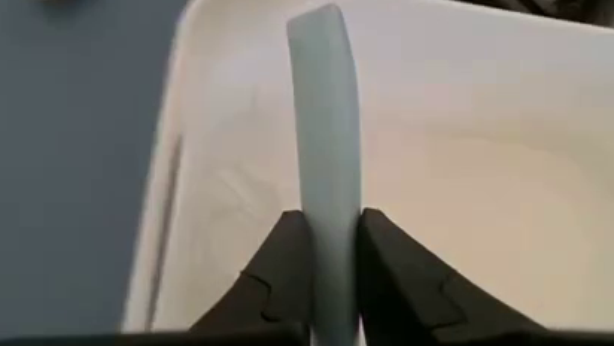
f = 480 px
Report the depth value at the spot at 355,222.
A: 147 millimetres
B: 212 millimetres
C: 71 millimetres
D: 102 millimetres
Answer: D: 102 millimetres
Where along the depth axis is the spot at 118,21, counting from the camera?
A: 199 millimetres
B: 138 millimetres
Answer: A: 199 millimetres
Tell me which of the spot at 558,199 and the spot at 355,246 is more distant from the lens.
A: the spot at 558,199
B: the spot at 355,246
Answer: A: the spot at 558,199
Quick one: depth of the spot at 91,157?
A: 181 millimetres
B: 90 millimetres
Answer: A: 181 millimetres
